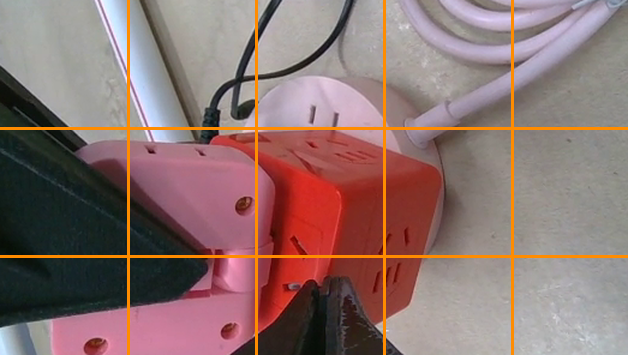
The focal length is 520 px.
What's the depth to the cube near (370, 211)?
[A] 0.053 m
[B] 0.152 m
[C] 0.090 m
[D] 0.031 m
B

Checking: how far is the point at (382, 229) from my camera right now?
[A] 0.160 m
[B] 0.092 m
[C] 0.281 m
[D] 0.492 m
A

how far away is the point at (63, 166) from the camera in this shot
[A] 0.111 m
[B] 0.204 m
A

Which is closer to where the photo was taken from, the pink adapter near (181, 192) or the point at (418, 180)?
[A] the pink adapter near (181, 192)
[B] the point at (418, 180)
A

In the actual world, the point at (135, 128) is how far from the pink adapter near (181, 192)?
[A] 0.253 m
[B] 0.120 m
A

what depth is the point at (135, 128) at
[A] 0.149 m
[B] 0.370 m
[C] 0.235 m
B

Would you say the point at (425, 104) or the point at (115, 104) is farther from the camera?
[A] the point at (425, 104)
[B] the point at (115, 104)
B

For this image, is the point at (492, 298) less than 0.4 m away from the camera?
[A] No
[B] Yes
B

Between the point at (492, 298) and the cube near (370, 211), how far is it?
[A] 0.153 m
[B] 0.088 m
B

